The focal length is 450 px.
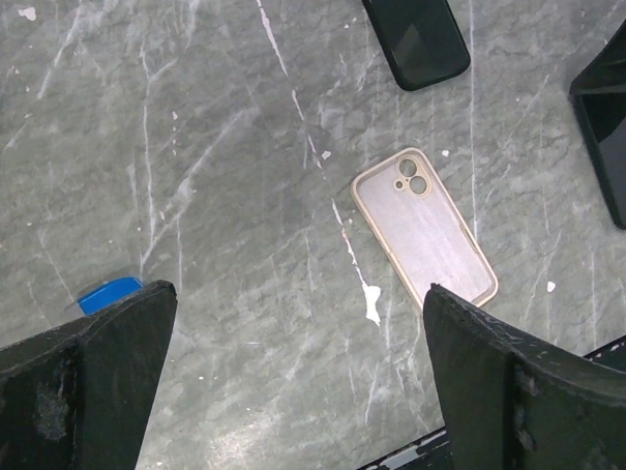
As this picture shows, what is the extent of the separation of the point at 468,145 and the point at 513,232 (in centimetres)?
9.1

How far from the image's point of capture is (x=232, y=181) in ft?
1.205

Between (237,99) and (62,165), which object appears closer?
(62,165)

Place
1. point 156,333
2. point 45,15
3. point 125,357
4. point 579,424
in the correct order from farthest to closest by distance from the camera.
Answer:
point 45,15 > point 156,333 > point 125,357 > point 579,424

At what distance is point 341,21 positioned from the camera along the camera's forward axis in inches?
15.82

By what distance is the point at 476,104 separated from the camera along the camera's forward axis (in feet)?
1.380

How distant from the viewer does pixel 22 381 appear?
7.3 centimetres

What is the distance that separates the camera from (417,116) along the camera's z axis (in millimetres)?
407

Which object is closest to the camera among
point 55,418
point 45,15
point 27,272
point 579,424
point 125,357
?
point 579,424

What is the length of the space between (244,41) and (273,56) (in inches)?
1.07

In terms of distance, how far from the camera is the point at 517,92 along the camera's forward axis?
43.1 cm

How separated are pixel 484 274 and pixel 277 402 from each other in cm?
21.3

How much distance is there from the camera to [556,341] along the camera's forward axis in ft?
1.349

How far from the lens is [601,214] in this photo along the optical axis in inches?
17.15

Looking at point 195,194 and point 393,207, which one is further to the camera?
point 393,207

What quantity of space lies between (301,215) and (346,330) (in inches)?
4.05

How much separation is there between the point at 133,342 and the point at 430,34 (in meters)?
0.393

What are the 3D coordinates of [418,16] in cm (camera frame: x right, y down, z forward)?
(9.7, -20.1, 40.8)

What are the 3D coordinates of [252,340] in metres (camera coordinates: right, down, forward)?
(-0.048, 0.084, 0.357)

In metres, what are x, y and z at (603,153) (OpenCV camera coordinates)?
(0.285, -0.080, 0.432)

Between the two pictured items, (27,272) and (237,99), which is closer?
(27,272)

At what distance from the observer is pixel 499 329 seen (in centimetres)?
10.0

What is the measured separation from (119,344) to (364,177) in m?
0.300
